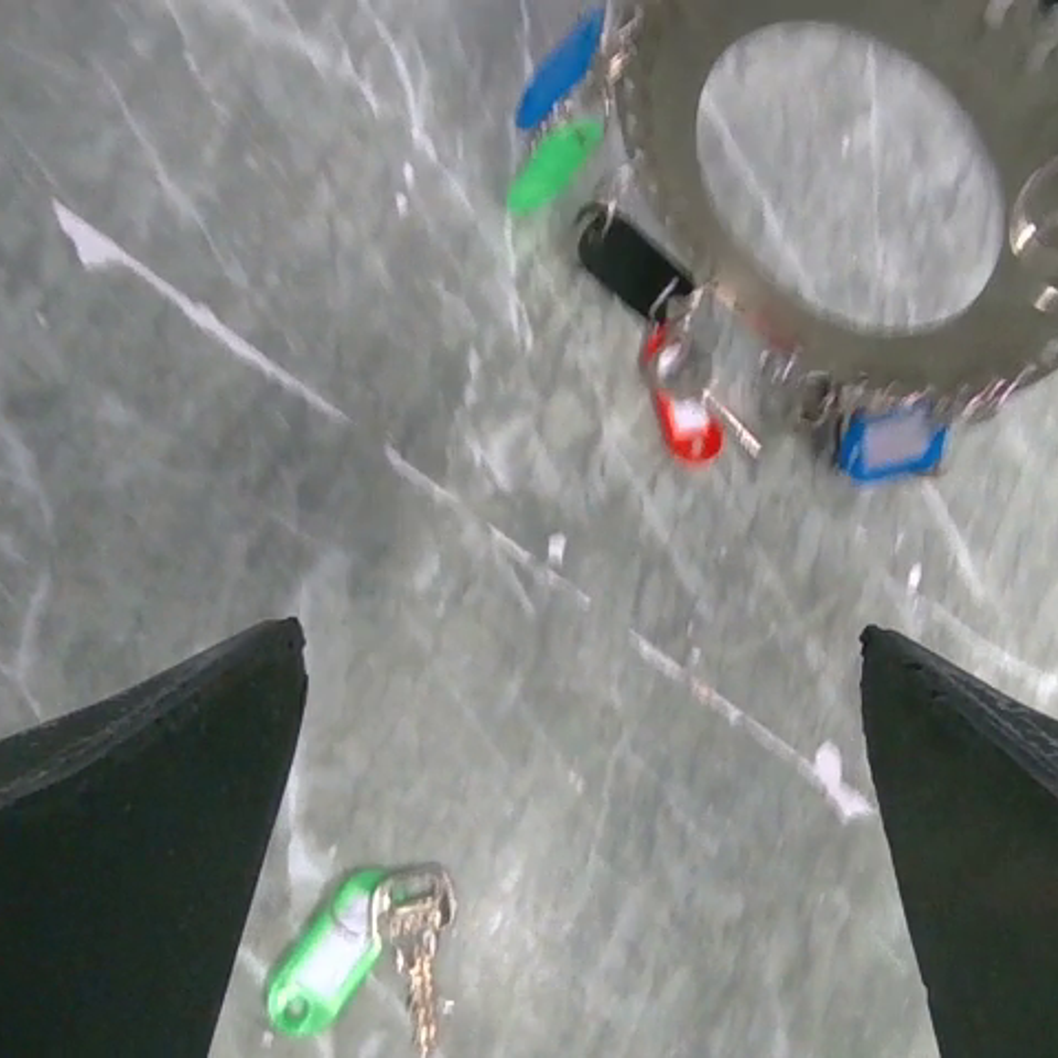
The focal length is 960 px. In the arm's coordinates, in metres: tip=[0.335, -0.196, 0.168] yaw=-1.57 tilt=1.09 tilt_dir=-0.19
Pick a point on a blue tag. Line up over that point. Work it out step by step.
Blue tag: at (891, 446)
Spot straight below the gripper: (426, 671)
Gap right in the image ≈ 0.158 m
Gap up in the image ≈ 0.084 m
Image right, in the arm's axes = (cos(yaw), sin(yaw)) = (cos(-1.57), sin(-1.57)) = (0.001, -1.000)
Image up, in the arm's axes = (-sin(yaw), cos(yaw)) = (1.000, 0.001)
Move = gap right × image right + gap up × image up = 0.158 × (0.001, -1.000) + 0.084 × (1.000, 0.001) = (0.084, -0.158) m
Goal = tip + move = (0.335, -0.196) + (0.084, -0.158) = (0.419, -0.354) m
Distance to move = √(0.084² + (-0.158)²) = 0.179 m
Lined up already (within 0.02 m)? 0.179 ≥ 0.02, so no
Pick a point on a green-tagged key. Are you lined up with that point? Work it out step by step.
Green-tagged key: at (320, 975)
Spot straight below the gripper: (426, 671)
Gap right in the image ≈ -0.026 m
Gap up in the image ≈ -0.086 m
Image right, in the arm's axes = (cos(yaw), sin(yaw)) = (cos(-1.57), sin(-1.57)) = (0.001, -1.000)
Image up, in the arm's axes = (-sin(yaw), cos(yaw)) = (1.000, 0.001)
Move = gap right × image right + gap up × image up = -0.026 × (0.001, -1.000) + (-0.086) × (1.000, 0.001) = (-0.086, 0.026) m
Goal = tip + move = (0.335, -0.196) + (-0.086, 0.026) = (0.249, -0.170) m
Distance to move = √((-0.086)² + 0.026²) = 0.090 m
Lined up (within 0.02 m)? 0.090 ≥ 0.02, so no
